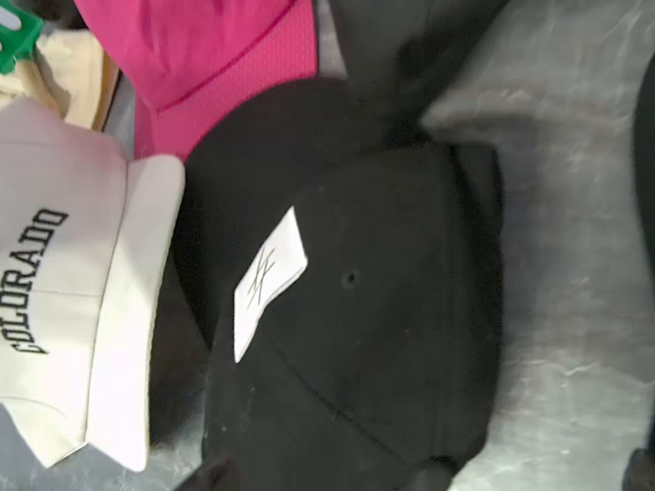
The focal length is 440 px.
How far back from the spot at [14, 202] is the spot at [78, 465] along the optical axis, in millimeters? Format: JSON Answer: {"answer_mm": 70}
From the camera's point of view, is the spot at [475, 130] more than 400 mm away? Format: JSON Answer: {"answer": false}
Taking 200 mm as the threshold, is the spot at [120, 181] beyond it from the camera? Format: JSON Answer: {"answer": true}
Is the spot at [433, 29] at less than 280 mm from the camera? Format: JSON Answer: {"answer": true}
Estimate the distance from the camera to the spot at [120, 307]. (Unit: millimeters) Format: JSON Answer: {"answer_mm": 260}
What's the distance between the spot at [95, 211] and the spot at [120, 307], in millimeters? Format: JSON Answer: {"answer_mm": 60}
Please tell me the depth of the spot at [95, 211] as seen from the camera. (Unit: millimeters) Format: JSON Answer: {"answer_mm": 287}
